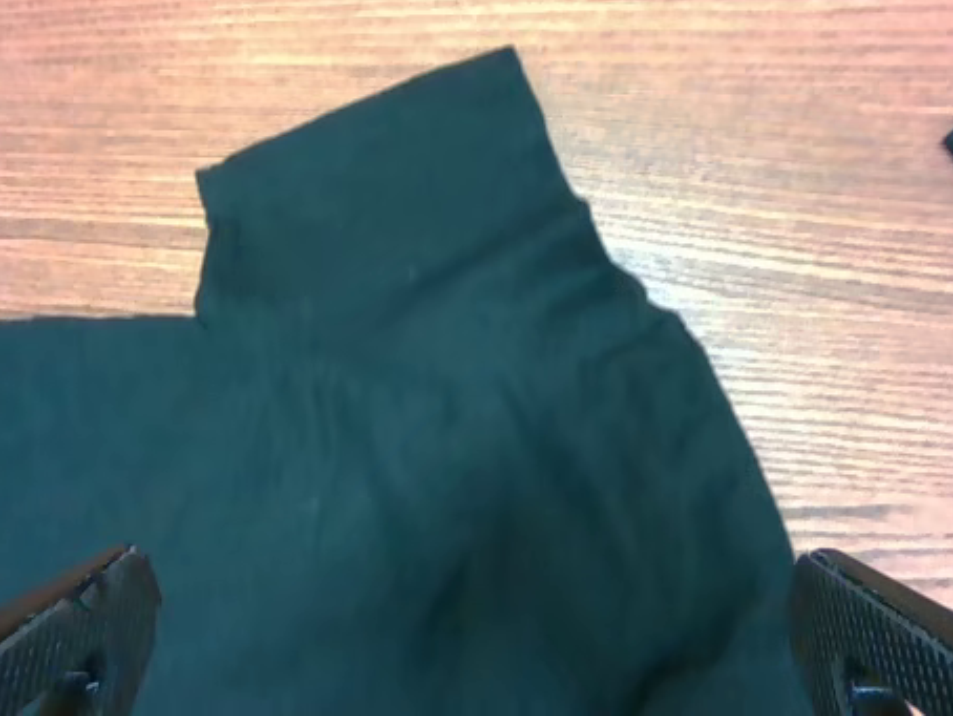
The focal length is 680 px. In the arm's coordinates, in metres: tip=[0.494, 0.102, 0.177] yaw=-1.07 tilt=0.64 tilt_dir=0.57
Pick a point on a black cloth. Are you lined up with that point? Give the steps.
Black cloth: at (418, 462)
Going straight down, the gripper lands at: (492, 519)
Gap right in the picture: about -0.030 m
Gap up in the picture: about 0.022 m
Picture right, in the arm's axes = (cos(yaw), sin(yaw)) = (cos(-1.07), sin(-1.07)) = (0.480, -0.877)
Picture up, in the arm's axes = (-sin(yaw), cos(yaw)) = (0.877, 0.480)
Move = gap right * picture right + gap up * picture up = -0.030 * (0.480, -0.877) + 0.022 * (0.877, 0.480) = (0.005, 0.037) m
Target = tip + move = (0.494, 0.102) + (0.005, 0.037) = (0.499, 0.139) m
Length of the move = sqrt(0.005^2 + 0.037^2) = 0.037 m
Lined up (within 0.02 m)? 0.037 >= 0.02, so no
